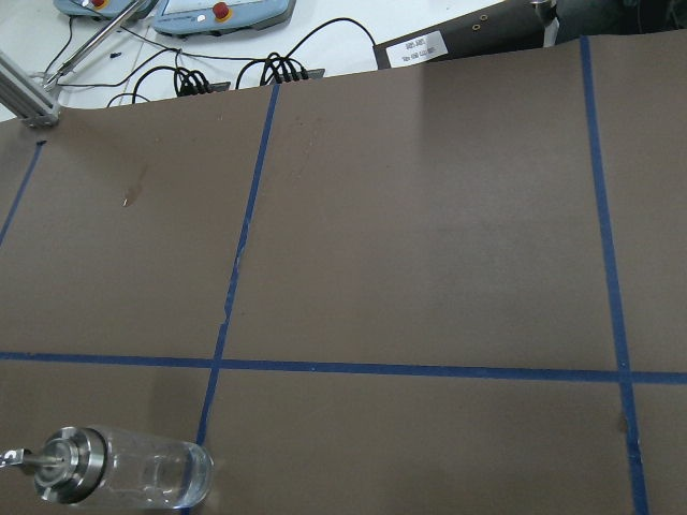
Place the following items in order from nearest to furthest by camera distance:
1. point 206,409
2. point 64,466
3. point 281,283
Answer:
point 64,466 → point 206,409 → point 281,283

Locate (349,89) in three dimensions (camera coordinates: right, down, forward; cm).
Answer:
(0.6, -22.2, 66.2)

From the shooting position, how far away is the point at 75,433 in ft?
1.20

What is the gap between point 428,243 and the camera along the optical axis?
0.54 m

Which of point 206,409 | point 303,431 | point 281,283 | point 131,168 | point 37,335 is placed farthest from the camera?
point 131,168

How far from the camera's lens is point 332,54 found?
84.7 centimetres

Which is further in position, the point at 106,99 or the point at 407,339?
the point at 106,99

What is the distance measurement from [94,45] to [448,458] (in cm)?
103.1

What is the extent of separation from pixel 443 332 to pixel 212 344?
25.6 centimetres

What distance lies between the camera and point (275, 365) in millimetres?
526

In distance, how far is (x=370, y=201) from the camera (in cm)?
58.0

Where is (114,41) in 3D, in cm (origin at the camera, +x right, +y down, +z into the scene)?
(-48.4, -45.1, 104.0)

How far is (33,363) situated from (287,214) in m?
0.36

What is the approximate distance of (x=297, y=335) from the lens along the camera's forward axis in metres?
0.53

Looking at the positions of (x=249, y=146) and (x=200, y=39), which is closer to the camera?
(x=249, y=146)

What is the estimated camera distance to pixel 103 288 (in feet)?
2.08

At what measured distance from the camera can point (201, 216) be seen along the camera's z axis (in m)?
0.64

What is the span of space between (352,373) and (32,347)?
0.42m

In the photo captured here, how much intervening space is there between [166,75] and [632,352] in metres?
0.88

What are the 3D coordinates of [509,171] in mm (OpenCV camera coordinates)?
(181, -94, 547)

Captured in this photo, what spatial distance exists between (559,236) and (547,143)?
0.381 ft

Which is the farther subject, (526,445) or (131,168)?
(131,168)

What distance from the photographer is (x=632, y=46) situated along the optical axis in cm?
57.1
